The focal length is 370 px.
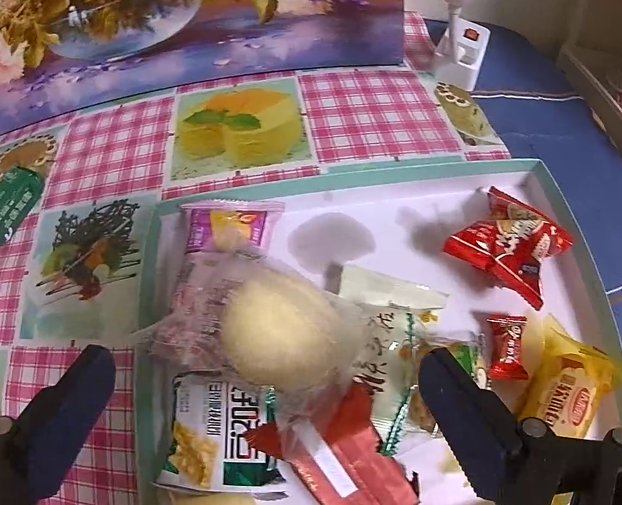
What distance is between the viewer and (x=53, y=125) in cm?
31.6

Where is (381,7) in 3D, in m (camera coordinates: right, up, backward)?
(0.076, 0.236, -0.294)

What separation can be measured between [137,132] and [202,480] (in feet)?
0.964

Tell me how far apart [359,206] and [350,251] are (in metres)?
0.036

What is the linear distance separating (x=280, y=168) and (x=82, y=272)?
0.561ft

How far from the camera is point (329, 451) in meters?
0.144

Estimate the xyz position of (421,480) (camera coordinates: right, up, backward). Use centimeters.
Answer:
(6.6, -12.7, -16.9)

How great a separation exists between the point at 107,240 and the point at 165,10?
22.4cm

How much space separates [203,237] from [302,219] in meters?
0.074

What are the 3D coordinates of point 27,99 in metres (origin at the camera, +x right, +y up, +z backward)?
(-0.319, 0.176, -0.297)

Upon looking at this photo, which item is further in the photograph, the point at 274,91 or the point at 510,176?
the point at 274,91

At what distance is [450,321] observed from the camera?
214 mm

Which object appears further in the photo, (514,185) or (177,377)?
(514,185)

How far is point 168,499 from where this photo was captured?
153 mm

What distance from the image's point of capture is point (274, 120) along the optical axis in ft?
0.987

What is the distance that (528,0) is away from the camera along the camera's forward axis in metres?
0.367

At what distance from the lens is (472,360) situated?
17.1 cm

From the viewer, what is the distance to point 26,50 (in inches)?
10.10

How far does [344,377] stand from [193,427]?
0.257ft

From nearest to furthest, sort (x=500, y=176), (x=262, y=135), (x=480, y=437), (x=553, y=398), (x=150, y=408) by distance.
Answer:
1. (x=480, y=437)
2. (x=553, y=398)
3. (x=150, y=408)
4. (x=500, y=176)
5. (x=262, y=135)

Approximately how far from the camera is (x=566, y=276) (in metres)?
0.224

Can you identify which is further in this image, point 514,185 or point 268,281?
point 514,185

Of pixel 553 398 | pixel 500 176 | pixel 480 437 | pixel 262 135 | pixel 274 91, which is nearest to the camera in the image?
pixel 480 437
